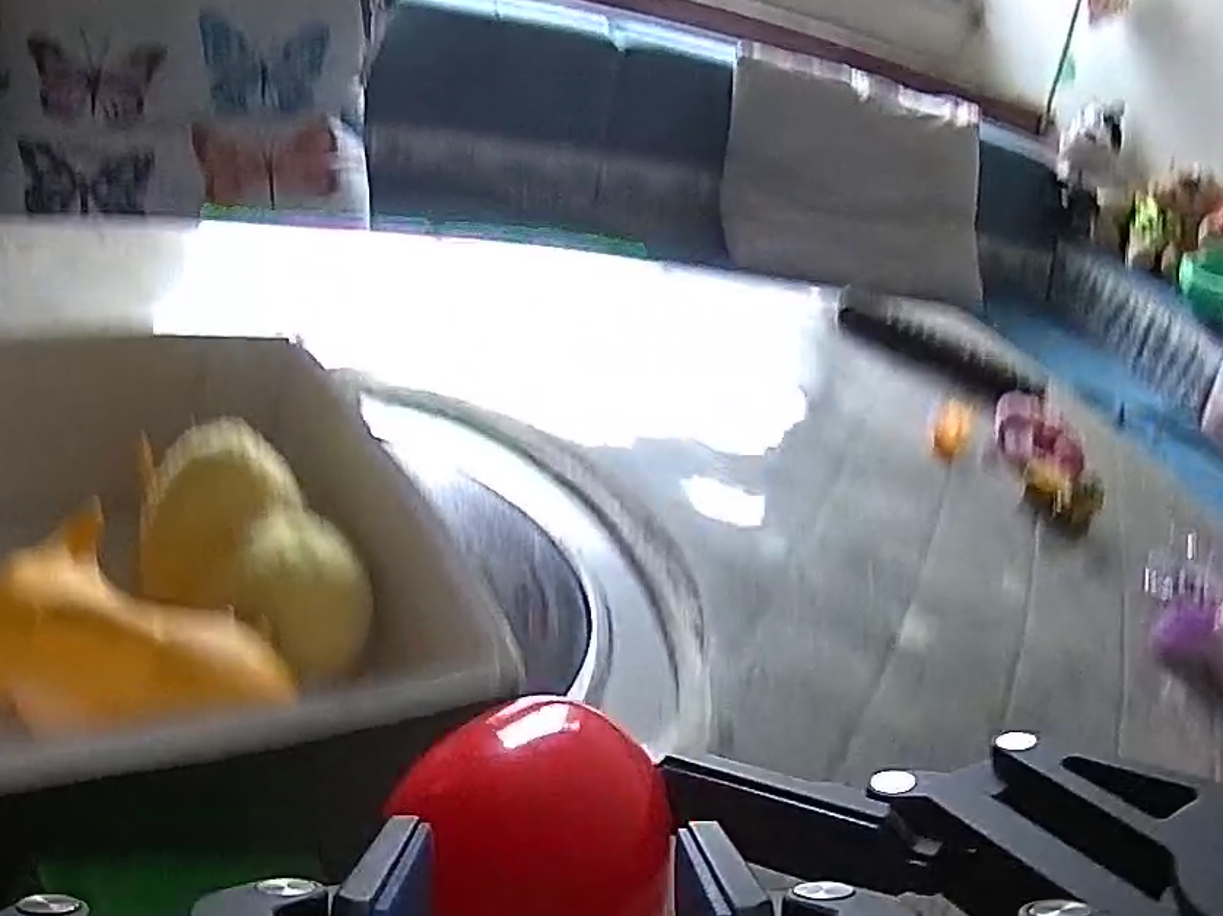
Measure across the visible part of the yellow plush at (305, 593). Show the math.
Real span ≈ 4.4 cm
Endpoints: (248, 533), (362, 651)
Apparent span = √((362 - 248)² + (651 - 533)²) = 164 px
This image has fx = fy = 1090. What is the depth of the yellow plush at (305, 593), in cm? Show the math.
Distance from the camera = focal length × real span / apparent span = 1090 × 4.4 / 164 = 29.2 cm
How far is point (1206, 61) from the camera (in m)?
1.987
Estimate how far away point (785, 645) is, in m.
0.402
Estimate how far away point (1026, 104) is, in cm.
256.9
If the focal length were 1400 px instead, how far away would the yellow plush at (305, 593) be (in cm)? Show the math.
Distance from the camera = focal length × real span / apparent span = 1400 × 4.4 / 164 = 37.6 cm
